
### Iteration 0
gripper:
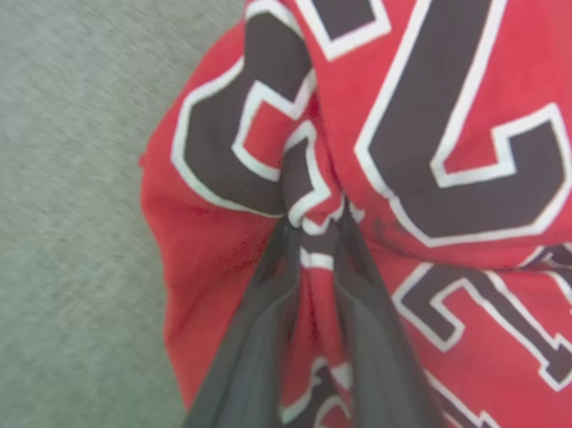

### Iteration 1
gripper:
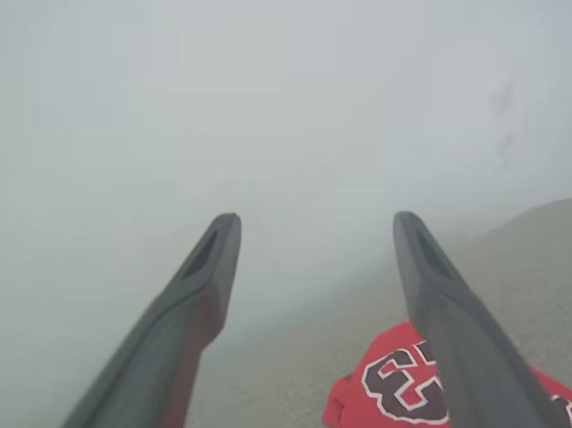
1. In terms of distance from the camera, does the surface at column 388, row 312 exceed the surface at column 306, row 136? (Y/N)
N
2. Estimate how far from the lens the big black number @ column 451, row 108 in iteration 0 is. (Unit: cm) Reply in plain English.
Depth: 7.5 cm.
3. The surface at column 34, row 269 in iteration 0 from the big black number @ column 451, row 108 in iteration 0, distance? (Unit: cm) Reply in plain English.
I'd say 11.1 cm.
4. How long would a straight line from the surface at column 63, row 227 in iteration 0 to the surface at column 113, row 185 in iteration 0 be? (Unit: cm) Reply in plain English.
They're about 1.7 cm apart.
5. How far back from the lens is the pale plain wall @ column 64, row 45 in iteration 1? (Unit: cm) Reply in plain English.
About 34.3 cm.
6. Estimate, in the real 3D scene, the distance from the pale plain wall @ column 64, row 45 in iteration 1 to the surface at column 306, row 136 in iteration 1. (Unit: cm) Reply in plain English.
About 25.1 cm.
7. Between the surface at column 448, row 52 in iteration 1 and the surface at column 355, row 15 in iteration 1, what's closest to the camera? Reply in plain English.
The surface at column 355, row 15 in iteration 1 is closer.
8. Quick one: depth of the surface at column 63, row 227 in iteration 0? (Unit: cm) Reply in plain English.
The surface at column 63, row 227 in iteration 0 sits about 10.9 cm away.
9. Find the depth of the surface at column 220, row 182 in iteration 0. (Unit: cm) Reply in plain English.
Its depth is about 8.6 cm.
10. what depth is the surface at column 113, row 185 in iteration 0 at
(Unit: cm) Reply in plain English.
Around 11.1 cm.
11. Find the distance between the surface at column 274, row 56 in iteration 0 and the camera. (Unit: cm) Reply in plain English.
I'd estimate 7.6 cm.
